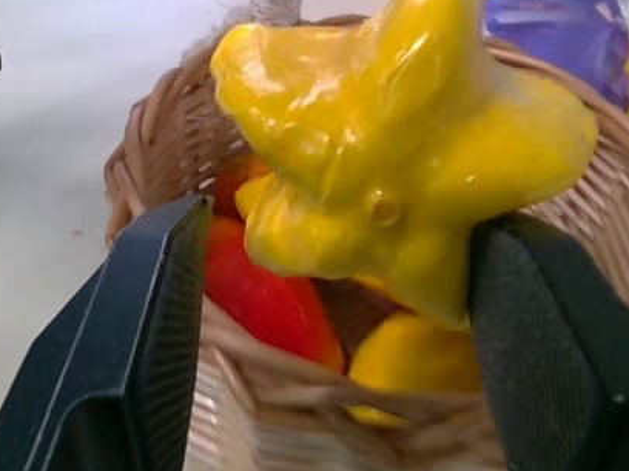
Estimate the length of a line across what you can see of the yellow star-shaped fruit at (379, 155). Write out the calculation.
True span: about 5.1 cm
Opposite edges: (249, 244), (511, 67)
Apparent span = sqrt((511 - 249)^2 + (244 - 67)^2) = 316 px
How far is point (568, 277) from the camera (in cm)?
7.2
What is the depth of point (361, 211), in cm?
9.1
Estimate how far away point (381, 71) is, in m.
0.087
